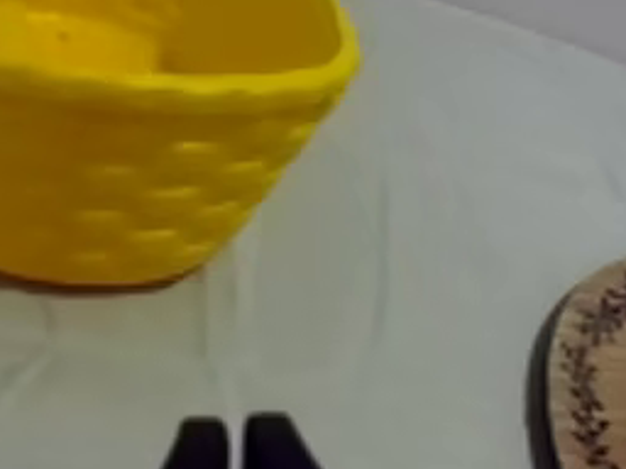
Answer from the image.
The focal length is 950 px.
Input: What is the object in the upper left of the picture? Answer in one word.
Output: Basket
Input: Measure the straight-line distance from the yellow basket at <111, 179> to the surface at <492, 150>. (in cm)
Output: 31.3 centimetres
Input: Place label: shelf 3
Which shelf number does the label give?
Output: The label gives shelf number 3.
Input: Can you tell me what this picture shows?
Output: A yellow basket with a woven texture sits on a pale surface, with part of a round, tan, dark-patterned object at the right edge and two dark gripper tips at the bottom.
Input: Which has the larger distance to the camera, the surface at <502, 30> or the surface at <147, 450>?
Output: the surface at <502, 30>
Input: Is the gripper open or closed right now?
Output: The gripper looks closed or almost closed, as its two tips are right next to each other.
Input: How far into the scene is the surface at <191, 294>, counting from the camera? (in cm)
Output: 40.9 centimetres
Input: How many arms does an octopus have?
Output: An octopus has eight arms.
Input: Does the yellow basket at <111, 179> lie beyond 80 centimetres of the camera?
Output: no
